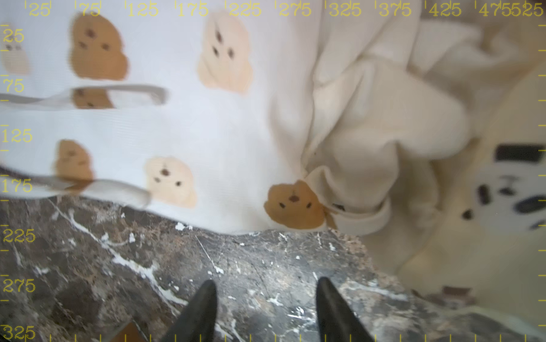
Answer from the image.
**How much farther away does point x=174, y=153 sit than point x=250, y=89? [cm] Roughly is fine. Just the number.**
2

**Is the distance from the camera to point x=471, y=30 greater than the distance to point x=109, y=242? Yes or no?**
No

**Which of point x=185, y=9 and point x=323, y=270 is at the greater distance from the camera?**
point x=323, y=270

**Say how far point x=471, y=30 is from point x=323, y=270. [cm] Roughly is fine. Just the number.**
16

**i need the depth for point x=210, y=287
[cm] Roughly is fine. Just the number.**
8

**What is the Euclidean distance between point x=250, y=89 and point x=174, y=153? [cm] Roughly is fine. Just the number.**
6

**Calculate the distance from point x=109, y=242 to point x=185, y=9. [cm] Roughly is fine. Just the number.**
24

